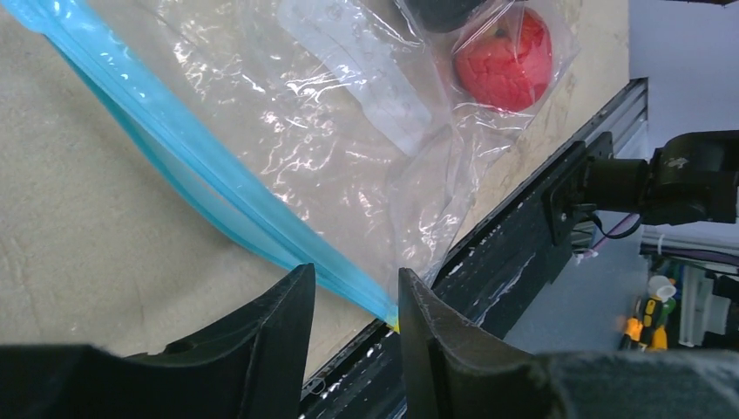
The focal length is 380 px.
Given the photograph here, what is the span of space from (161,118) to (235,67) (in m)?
0.06

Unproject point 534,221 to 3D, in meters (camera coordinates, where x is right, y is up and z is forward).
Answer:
(0.171, -0.011, 0.399)

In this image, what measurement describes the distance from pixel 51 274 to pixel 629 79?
787 mm

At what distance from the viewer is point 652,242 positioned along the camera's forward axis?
70.3 centimetres

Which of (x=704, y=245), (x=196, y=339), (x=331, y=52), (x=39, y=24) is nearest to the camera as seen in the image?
(x=196, y=339)

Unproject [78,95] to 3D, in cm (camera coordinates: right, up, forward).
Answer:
(-11.0, 4.3, 13.9)

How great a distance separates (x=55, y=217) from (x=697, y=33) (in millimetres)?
770

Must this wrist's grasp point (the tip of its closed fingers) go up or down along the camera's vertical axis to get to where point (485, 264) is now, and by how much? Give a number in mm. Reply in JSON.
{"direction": "down", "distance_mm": 24}

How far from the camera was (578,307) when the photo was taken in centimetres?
51.3

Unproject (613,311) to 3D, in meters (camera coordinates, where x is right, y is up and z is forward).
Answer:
(0.403, -0.168, 0.629)

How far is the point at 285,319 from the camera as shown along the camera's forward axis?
94 mm

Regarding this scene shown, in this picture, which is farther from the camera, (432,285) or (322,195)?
(432,285)

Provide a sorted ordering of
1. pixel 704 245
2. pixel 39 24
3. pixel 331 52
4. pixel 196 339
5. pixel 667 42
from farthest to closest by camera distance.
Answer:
1. pixel 704 245
2. pixel 667 42
3. pixel 331 52
4. pixel 39 24
5. pixel 196 339

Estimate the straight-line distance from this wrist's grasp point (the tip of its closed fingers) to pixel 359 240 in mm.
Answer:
92

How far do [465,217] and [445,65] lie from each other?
12.3 centimetres

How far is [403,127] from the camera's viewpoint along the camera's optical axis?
9.97 inches

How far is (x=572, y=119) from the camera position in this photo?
449 mm

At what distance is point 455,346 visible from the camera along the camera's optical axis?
0.07 metres

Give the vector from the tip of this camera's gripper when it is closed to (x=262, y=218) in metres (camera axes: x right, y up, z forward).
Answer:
(-0.041, 0.021, 0.014)

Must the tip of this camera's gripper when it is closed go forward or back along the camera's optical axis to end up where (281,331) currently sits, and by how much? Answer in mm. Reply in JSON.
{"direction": "back", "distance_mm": 57}

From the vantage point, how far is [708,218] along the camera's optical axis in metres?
0.36

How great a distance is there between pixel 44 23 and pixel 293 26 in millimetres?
107

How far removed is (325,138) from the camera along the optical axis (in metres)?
0.21

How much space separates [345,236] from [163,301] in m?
0.10

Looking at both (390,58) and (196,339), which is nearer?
(196,339)

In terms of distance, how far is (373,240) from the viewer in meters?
0.25

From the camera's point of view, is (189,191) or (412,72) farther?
(412,72)
